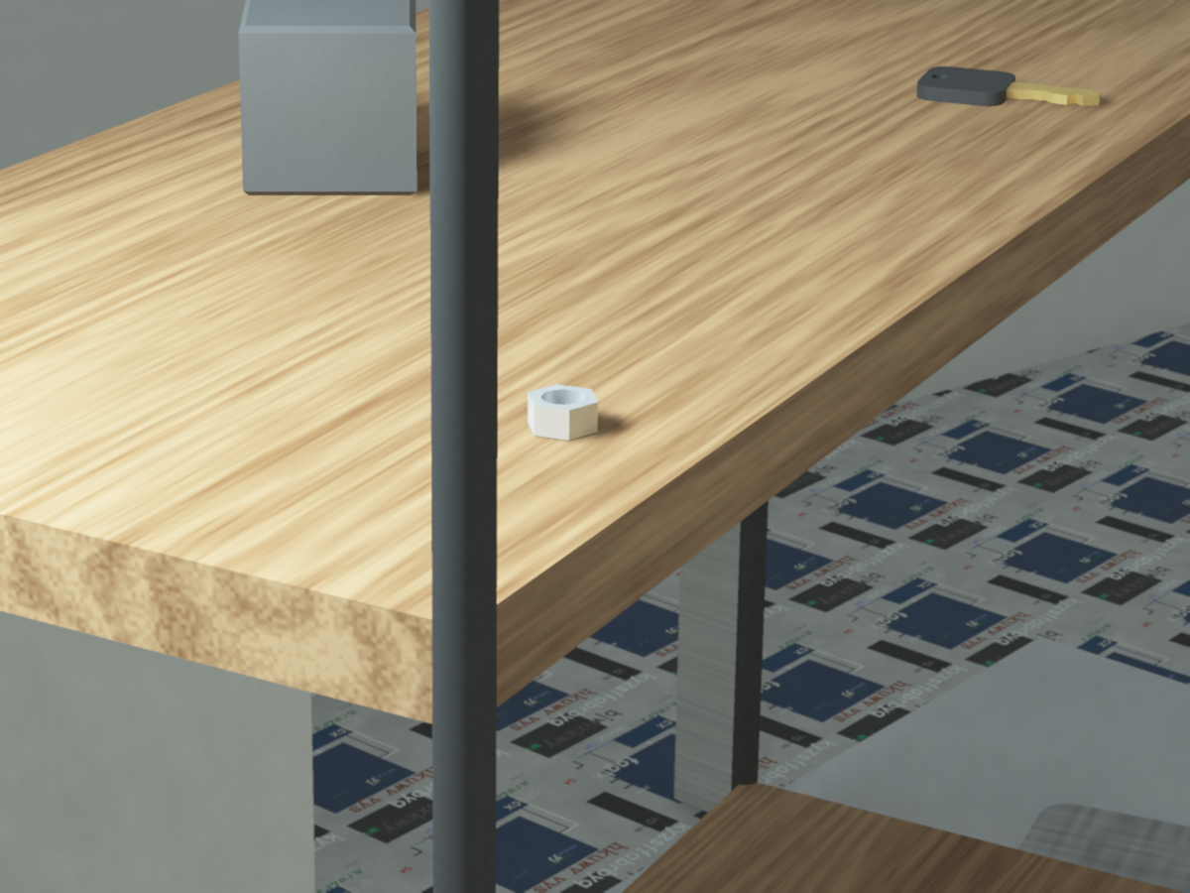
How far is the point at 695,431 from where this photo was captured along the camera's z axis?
0.462 meters

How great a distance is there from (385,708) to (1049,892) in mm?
535

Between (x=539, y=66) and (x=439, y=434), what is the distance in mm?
292

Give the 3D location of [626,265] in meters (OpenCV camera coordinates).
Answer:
(0.005, -0.031, 0.537)

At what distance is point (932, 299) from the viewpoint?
0.524 meters

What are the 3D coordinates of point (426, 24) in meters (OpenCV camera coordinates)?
(-0.038, -0.095, 0.699)

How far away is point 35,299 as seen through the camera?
515 millimetres

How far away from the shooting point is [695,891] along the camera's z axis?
0.905 meters

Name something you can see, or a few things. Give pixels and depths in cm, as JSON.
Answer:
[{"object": "cube", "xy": [328, 97], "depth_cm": 56.5}, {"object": "key", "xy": [993, 88], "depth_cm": 64.1}]

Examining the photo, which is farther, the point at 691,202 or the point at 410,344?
the point at 691,202

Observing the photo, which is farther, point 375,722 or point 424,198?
point 375,722

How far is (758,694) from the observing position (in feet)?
3.143

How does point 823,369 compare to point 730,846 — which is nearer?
point 823,369

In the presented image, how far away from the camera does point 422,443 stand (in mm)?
456

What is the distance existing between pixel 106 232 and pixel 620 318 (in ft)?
0.331

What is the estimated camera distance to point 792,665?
3225 millimetres

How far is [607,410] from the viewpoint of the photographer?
0.470 meters

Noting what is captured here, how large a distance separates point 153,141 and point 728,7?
169mm
